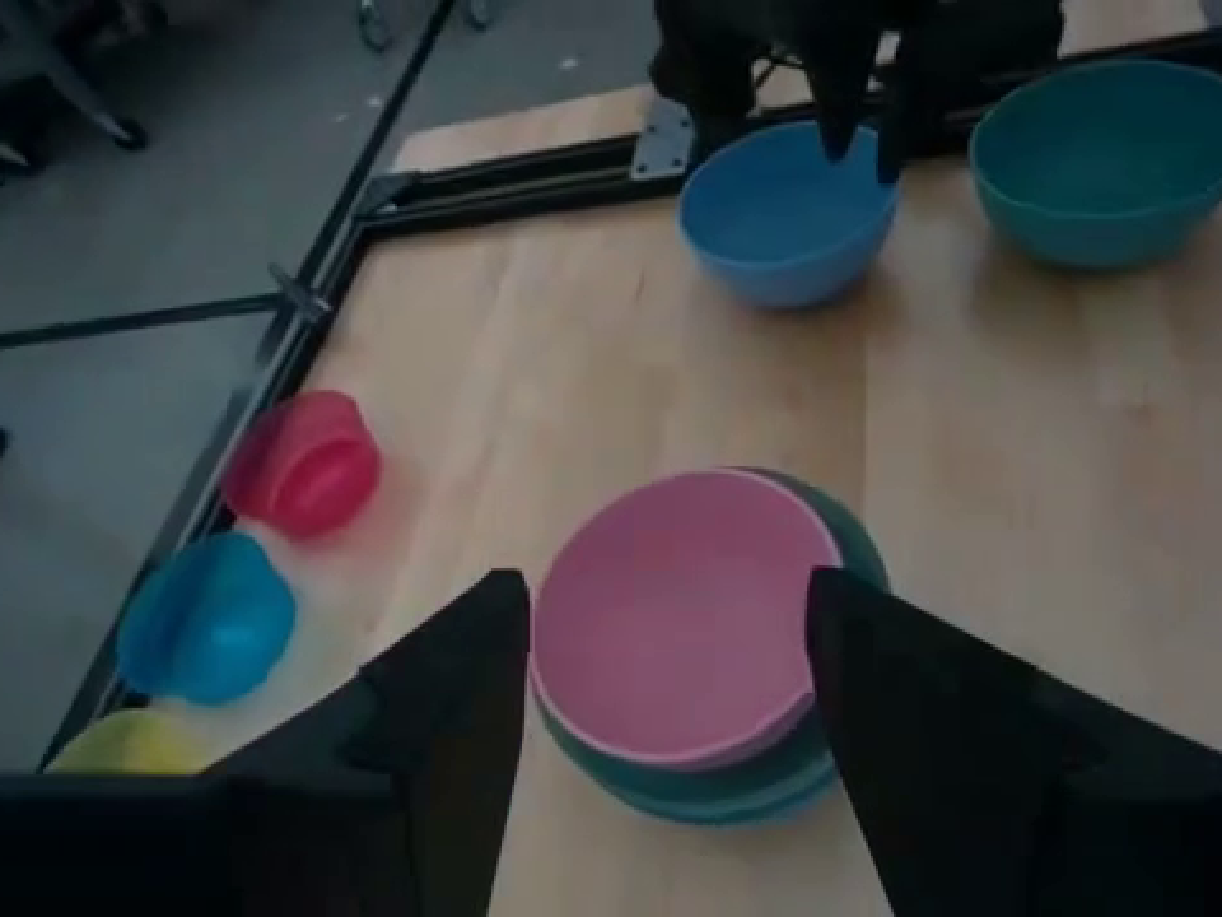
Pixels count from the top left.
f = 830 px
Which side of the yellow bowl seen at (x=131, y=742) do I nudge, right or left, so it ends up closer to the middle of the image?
left
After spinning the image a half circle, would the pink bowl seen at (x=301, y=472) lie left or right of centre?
right
